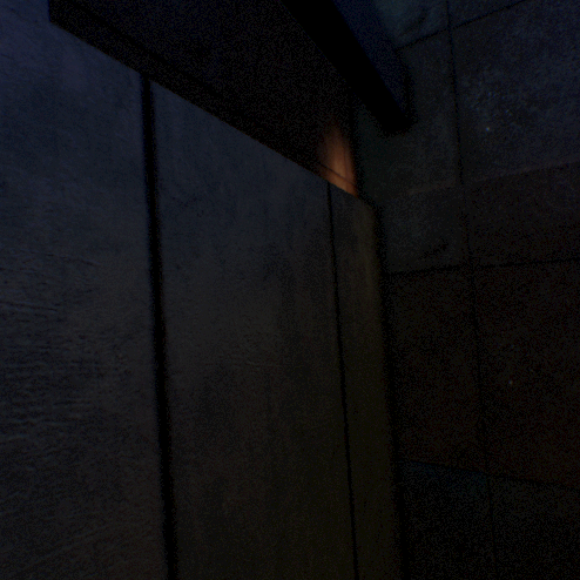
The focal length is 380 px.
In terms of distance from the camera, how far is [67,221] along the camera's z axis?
1.95 ft

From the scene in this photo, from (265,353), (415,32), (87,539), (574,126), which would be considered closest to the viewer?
(87,539)

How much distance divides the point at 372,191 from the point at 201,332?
5.27 feet

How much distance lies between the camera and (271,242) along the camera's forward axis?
3.75ft

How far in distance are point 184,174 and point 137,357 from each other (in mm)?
418

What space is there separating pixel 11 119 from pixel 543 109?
2.07 meters

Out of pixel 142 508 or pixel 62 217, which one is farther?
pixel 142 508

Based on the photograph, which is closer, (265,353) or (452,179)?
(265,353)

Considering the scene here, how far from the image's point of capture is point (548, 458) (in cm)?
177

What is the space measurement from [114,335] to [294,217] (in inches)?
30.6

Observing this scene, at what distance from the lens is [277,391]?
1112 mm

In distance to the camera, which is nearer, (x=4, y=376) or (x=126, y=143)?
(x=4, y=376)

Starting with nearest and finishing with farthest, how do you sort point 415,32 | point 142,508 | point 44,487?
1. point 44,487
2. point 142,508
3. point 415,32

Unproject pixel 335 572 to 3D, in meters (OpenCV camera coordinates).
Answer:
(0.16, 1.00, 1.36)

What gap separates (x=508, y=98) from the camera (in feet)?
6.02

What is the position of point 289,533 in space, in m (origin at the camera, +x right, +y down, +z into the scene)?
(-0.01, 0.72, 1.11)

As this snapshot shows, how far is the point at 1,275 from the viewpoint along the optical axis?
51 centimetres

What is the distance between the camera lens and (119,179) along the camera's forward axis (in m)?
0.69

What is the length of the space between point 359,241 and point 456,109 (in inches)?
33.2

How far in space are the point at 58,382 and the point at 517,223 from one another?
6.40ft

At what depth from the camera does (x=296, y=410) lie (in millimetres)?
1200

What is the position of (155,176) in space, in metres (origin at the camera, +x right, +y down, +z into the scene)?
(-0.28, -0.24, 0.76)

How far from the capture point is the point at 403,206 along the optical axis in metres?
2.07
